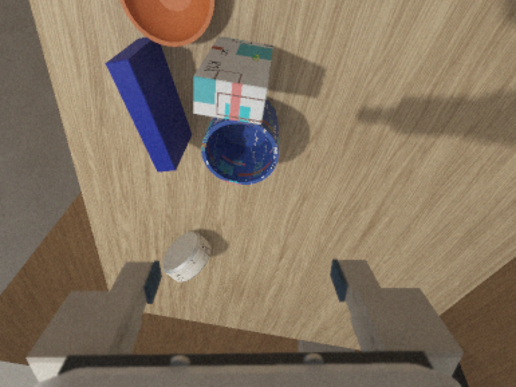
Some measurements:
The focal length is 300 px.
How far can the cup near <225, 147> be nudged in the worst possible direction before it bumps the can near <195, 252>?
about 17.4 centimetres

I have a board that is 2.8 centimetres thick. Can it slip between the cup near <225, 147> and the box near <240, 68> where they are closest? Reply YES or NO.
NO

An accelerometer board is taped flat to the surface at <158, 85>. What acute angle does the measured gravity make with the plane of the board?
about 0 degrees

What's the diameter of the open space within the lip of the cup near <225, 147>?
about 7.6 centimetres

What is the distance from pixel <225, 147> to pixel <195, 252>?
about 18.9 centimetres

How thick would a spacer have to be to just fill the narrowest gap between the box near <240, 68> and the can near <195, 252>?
about 27.2 centimetres

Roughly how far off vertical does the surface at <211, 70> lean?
about 0 degrees

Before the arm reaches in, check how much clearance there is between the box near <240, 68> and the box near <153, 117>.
about 5.6 centimetres

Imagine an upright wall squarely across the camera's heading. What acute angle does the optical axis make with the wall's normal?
about 49 degrees

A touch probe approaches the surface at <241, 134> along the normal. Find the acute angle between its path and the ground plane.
about 90 degrees

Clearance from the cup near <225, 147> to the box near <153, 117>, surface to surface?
about 3.4 centimetres

